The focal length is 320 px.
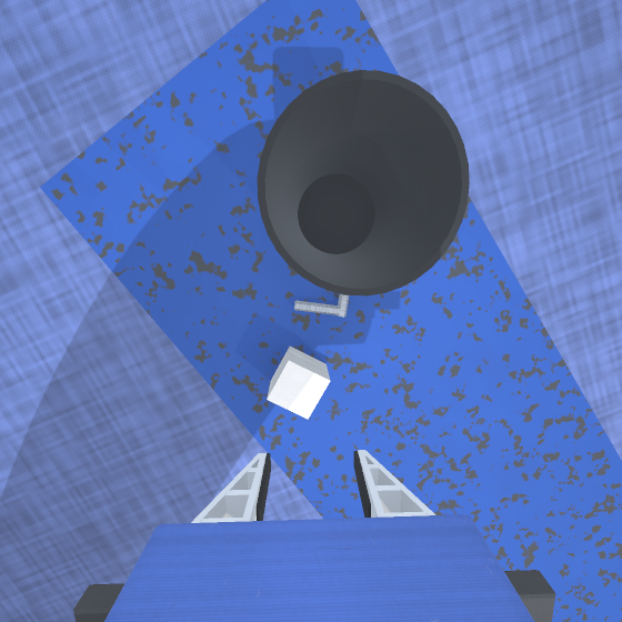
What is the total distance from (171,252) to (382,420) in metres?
0.200

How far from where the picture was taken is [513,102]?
8.25 inches

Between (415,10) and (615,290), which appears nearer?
(415,10)

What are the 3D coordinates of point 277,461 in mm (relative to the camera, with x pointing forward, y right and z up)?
(253, -27, -120)

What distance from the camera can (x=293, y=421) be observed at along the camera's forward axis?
247 mm

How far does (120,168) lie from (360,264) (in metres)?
0.169

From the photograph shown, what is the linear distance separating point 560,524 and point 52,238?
46.0 cm

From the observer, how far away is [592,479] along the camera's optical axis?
0.879ft

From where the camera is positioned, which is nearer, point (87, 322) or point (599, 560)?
point (87, 322)

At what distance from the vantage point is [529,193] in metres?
0.221

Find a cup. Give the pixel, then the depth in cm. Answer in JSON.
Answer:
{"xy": [363, 182], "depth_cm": 20.8}

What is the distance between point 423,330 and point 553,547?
0.237m

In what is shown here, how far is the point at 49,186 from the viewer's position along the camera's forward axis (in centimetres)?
20.8

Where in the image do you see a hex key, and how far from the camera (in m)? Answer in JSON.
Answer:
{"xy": [324, 308], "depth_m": 0.224}

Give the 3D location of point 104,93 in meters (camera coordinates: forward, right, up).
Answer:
(0.199, -0.129, 0.136)

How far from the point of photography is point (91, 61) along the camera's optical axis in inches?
7.70

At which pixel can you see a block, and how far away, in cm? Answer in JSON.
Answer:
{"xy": [299, 382], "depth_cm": 20.8}

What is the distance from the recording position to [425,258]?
0.438ft

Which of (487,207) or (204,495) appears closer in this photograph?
(487,207)

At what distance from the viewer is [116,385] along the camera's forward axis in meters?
0.236
